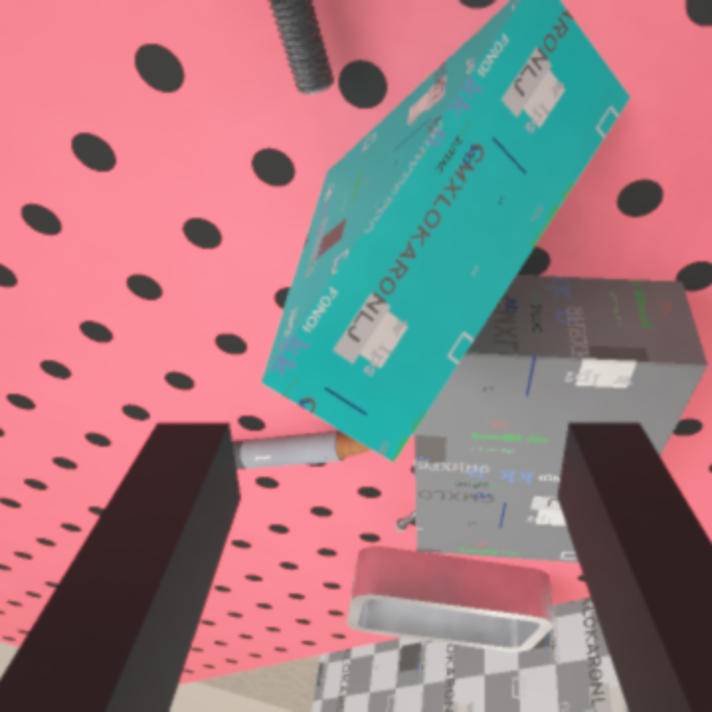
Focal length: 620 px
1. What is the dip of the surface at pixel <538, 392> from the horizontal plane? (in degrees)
0
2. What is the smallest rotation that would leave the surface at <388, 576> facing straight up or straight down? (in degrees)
90
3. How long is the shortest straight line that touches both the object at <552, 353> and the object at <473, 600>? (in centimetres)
10
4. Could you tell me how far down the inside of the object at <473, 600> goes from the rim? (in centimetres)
3
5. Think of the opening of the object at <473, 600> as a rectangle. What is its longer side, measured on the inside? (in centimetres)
13
